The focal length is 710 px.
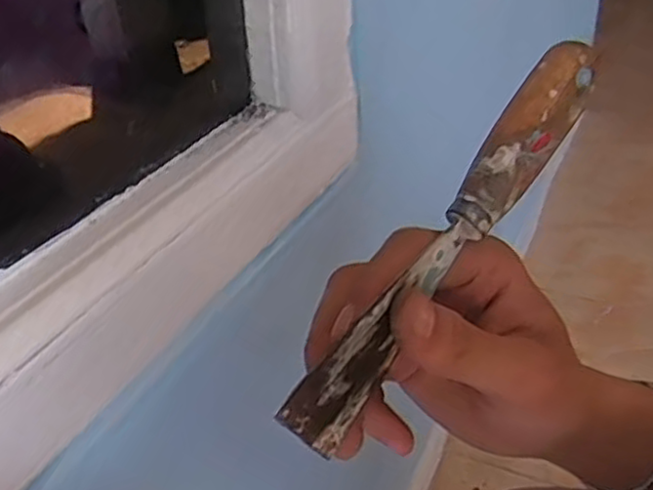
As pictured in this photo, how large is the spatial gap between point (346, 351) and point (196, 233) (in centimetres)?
8.5

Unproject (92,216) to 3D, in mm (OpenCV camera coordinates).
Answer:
(-86, -11, 263)

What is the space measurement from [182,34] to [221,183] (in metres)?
0.09

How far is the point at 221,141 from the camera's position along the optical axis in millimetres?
313

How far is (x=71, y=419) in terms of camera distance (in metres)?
0.23

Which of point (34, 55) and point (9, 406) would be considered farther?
point (34, 55)

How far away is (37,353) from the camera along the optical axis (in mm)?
215

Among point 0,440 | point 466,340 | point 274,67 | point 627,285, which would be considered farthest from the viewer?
point 627,285

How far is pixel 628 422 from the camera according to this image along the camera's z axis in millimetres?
312

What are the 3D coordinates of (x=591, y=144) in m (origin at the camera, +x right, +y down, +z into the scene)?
(0.618, -0.233, 1.634)

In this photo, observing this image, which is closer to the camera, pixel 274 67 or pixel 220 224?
pixel 220 224

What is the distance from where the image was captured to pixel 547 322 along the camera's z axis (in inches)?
10.38

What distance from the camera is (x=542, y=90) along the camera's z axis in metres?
0.25

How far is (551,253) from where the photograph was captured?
1306mm

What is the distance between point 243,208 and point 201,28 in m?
0.09

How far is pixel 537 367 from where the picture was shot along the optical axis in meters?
0.25

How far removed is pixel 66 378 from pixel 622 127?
1754 mm

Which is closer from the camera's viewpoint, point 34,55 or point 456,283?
point 456,283

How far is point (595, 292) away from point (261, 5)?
1073mm

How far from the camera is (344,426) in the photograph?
0.24 m

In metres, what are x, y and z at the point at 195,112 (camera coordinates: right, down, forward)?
(-0.065, -0.066, 0.353)

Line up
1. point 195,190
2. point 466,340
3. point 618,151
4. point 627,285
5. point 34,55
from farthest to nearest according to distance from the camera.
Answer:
point 618,151
point 627,285
point 34,55
point 195,190
point 466,340
